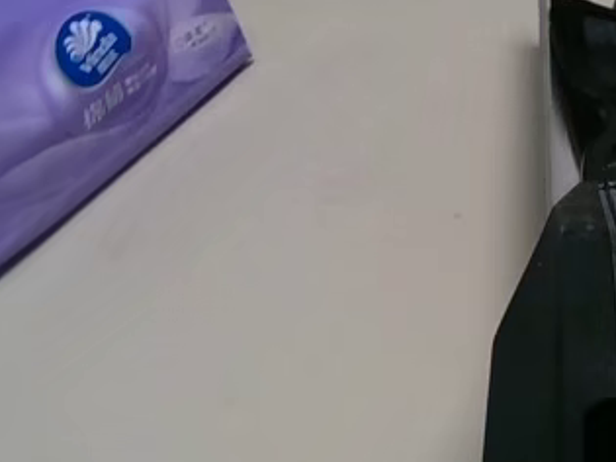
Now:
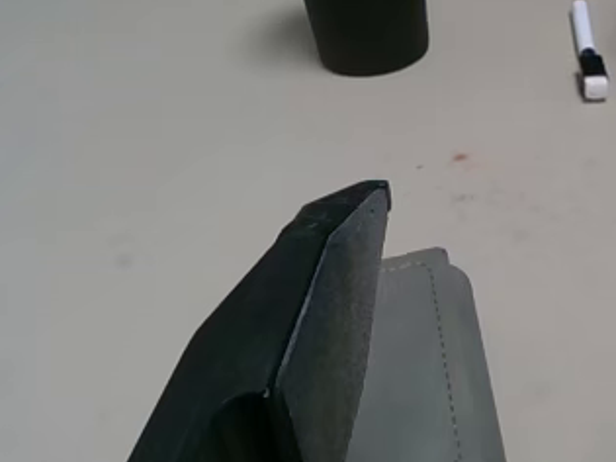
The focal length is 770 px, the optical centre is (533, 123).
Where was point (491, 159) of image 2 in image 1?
out of view
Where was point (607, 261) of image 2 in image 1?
out of view
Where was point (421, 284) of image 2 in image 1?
out of view
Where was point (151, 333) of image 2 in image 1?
[483, 28]
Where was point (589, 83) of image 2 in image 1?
out of view
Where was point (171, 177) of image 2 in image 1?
out of view
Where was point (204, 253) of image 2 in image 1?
out of view
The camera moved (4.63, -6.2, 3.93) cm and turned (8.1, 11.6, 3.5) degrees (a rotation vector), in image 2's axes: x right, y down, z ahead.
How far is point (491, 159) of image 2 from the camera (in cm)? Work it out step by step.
In image 1: out of view, so can't triangulate
Estimated depth ≈ 33.2 cm
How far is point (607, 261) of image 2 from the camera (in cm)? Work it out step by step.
In image 1: out of view, so can't triangulate
Estimated depth ≈ 27.2 cm
